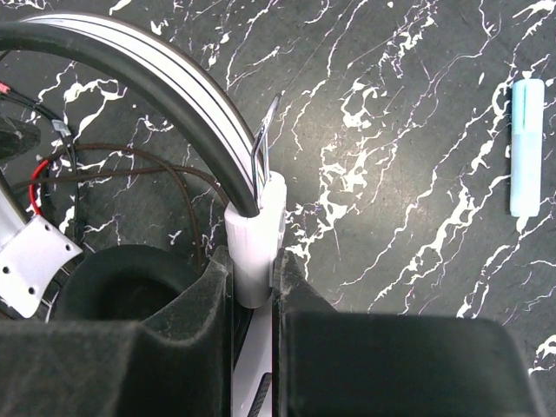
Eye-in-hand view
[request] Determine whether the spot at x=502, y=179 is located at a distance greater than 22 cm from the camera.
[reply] Yes.
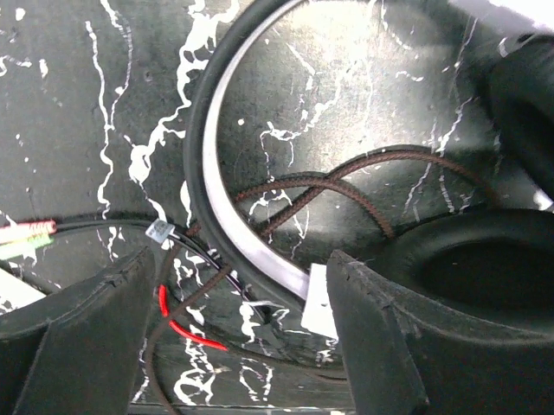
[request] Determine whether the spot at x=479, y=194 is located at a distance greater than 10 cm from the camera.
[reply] Yes.
